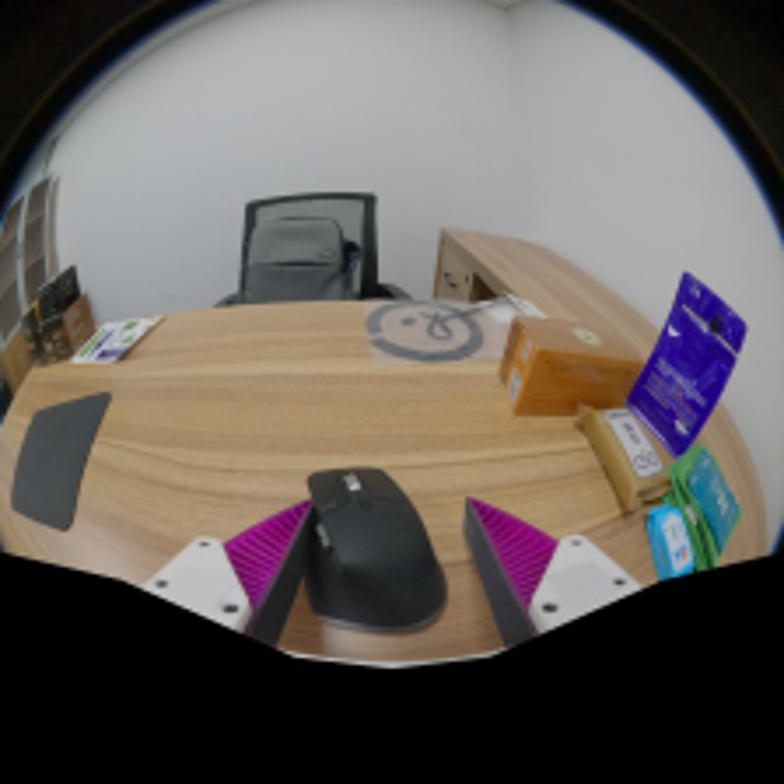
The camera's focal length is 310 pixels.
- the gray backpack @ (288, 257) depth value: 74 cm
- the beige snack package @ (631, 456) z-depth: 20 cm
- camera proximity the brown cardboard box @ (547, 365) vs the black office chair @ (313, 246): The brown cardboard box
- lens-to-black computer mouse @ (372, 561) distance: 12 cm
